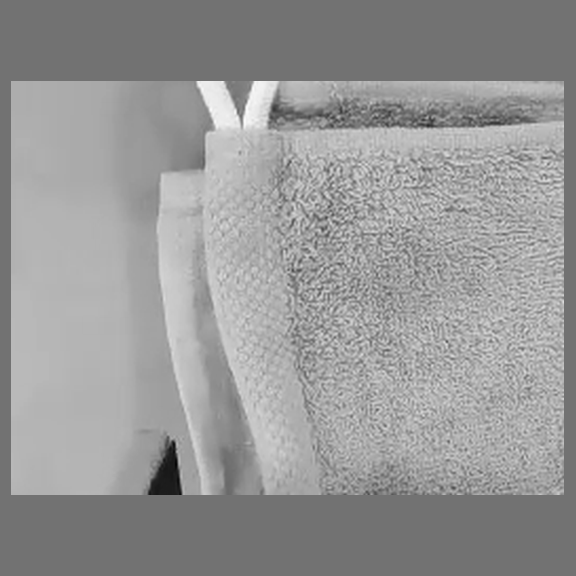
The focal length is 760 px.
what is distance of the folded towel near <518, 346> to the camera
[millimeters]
177mm
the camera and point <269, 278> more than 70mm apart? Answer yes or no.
yes
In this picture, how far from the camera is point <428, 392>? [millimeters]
179mm
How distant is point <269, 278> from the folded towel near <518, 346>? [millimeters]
61mm
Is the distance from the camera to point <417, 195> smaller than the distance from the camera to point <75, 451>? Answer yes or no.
yes
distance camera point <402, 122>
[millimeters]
181mm
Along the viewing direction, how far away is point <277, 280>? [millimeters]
175mm
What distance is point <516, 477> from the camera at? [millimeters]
184mm
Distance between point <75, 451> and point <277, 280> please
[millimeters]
98mm
